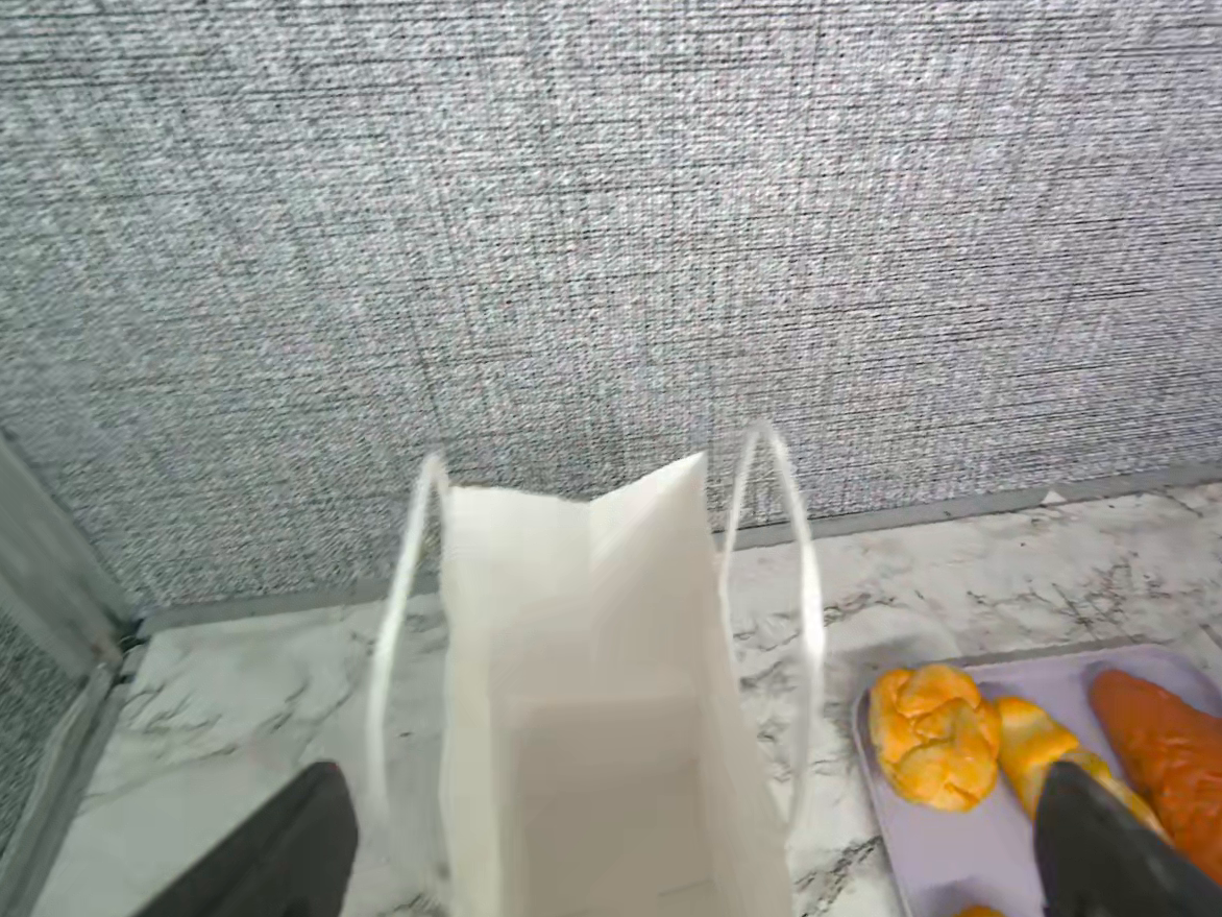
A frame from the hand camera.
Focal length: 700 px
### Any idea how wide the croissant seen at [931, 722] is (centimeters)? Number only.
7.8

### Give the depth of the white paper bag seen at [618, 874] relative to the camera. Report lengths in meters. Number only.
0.420

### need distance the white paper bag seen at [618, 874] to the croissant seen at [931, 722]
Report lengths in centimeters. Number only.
21.2

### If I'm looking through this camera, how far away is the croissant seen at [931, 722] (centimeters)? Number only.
44.5

